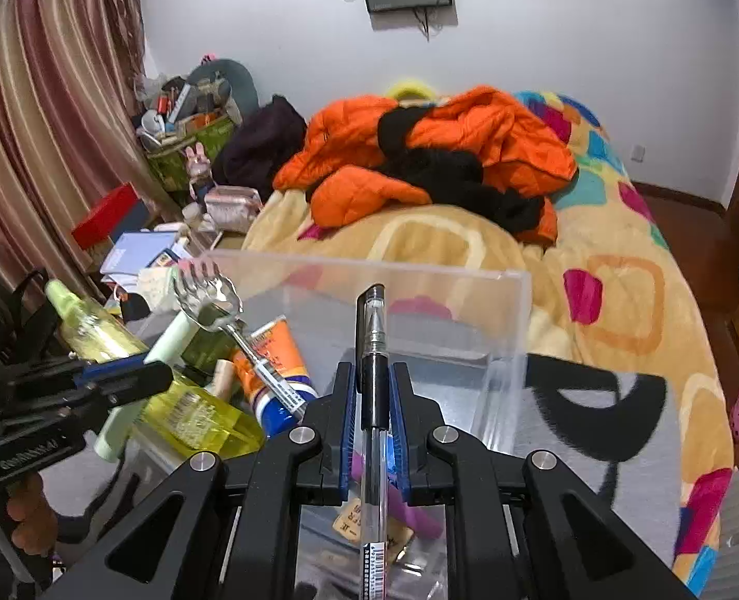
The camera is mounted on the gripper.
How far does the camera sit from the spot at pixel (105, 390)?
11.2 centimetres.
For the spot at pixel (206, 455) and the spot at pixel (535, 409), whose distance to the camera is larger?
The spot at pixel (535, 409).
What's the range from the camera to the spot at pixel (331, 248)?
47.0 centimetres.
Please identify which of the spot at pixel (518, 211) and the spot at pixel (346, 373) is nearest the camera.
The spot at pixel (346, 373).
